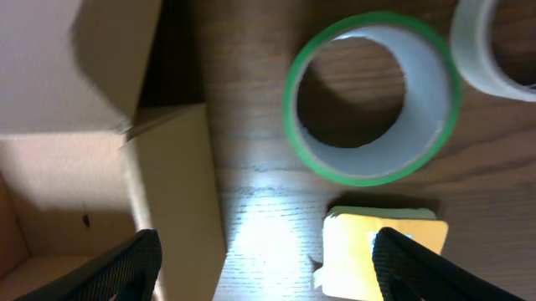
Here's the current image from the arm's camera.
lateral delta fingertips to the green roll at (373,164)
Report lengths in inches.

Estimate: 2.5 inches right.

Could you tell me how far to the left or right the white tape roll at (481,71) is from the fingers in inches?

4.9 inches right, more or less.

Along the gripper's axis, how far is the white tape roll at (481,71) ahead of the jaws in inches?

The white tape roll at (481,71): 3.6 inches.

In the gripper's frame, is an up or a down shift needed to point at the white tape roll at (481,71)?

It's up in the gripper's frame.

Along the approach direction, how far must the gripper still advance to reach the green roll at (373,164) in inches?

About 2.9 inches along the axis.

